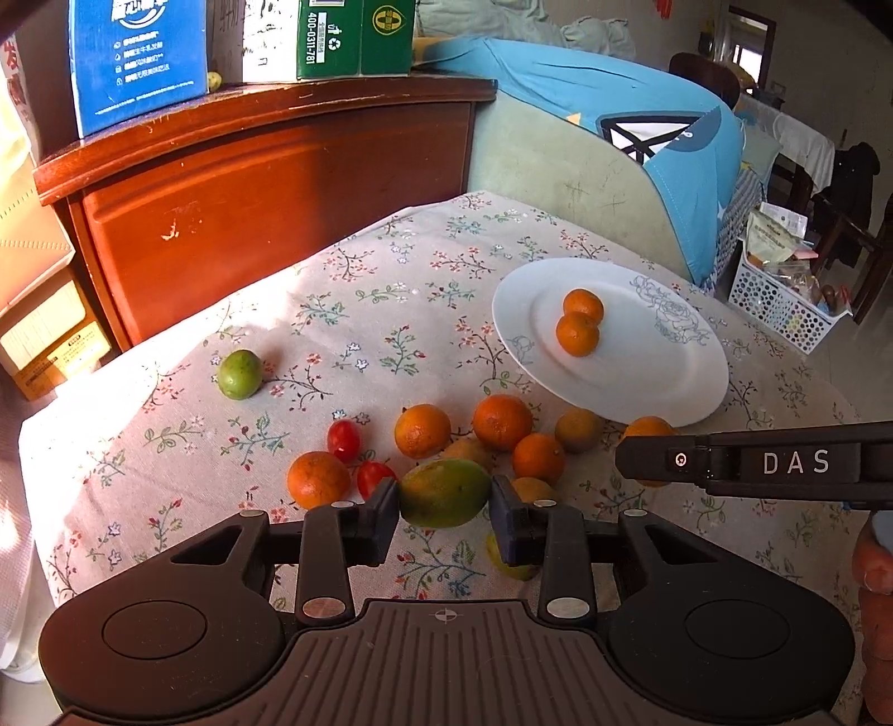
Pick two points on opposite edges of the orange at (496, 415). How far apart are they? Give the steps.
Actual size: about 3.1 cm
Endpoints: (482, 400), (520, 441)
Size in pixels = sqrt((520 - 482)^2 + (441 - 400)^2) = 56 px
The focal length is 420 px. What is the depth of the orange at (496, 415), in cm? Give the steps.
Depth = focal length * actual size / size in pixels = 420 * 3.1 / 56 = 23.2 cm
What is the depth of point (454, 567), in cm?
18.7
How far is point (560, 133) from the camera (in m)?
0.41
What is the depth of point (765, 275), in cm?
93.1
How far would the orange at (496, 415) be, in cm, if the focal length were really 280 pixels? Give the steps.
Depth = focal length * actual size / size in pixels = 280 * 3.1 / 56 = 15.5 cm
